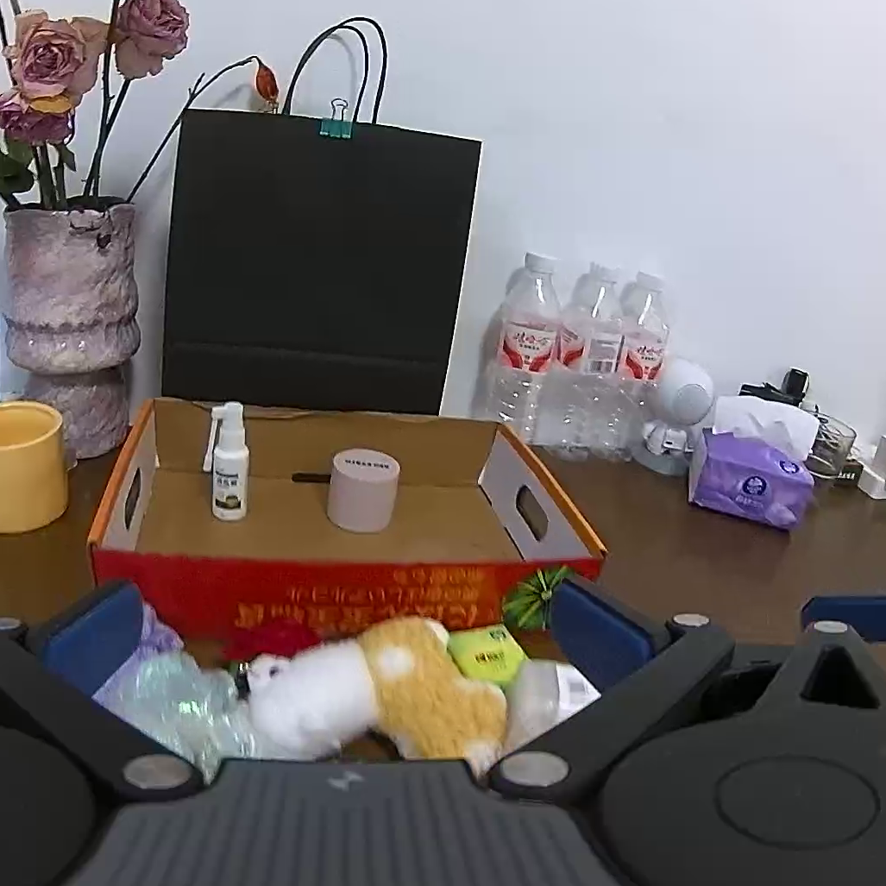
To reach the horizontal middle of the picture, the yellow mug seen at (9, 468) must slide right.
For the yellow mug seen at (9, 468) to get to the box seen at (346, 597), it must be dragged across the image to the right.
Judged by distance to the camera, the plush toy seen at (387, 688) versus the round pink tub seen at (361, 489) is closer.
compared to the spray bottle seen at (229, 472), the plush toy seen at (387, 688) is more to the right in this shot.
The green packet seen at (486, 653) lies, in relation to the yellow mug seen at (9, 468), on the right side of it in the image.
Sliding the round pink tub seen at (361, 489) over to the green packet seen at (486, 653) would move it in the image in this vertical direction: down.
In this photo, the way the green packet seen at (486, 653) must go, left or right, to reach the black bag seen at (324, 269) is left.
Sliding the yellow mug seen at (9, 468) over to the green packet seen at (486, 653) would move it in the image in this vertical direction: down.
